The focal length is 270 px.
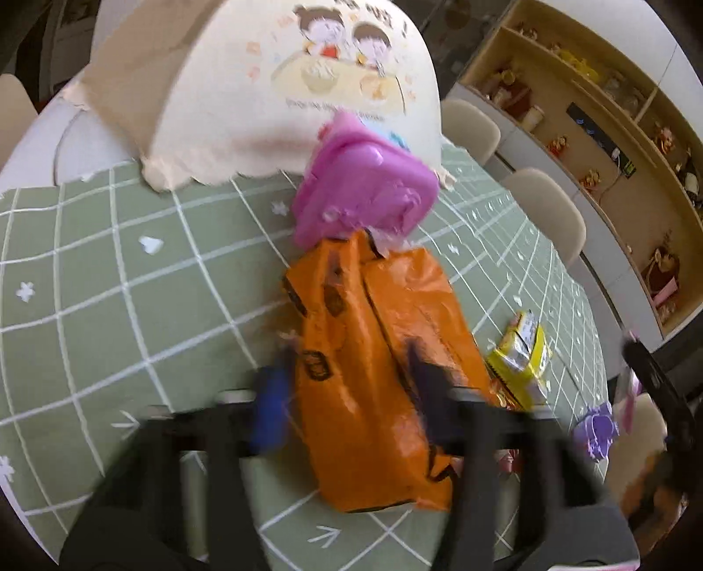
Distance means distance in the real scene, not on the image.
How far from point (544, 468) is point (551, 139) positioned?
1619 millimetres

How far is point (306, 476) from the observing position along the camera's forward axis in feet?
0.336

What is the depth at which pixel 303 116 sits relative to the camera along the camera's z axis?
0.216 metres

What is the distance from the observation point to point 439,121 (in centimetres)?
31.2

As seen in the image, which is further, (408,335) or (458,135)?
(458,135)

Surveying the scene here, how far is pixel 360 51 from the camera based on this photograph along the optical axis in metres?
0.211

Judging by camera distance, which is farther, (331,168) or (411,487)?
(331,168)

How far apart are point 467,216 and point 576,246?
28.04 inches

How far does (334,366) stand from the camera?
102mm

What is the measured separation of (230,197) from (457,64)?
5.187 feet

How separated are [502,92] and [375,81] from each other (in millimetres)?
1375

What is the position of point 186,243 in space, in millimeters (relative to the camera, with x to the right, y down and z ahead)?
(-101, -23, 145)

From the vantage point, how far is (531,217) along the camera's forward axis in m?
0.780

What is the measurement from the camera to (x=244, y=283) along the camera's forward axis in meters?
0.148

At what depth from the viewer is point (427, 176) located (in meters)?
0.148

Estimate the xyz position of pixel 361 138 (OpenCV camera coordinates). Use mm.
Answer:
(7, -75, 129)

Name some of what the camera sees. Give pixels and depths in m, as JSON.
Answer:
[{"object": "cream food cover", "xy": [264, 88], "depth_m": 0.183}]

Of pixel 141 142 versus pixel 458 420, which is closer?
pixel 458 420
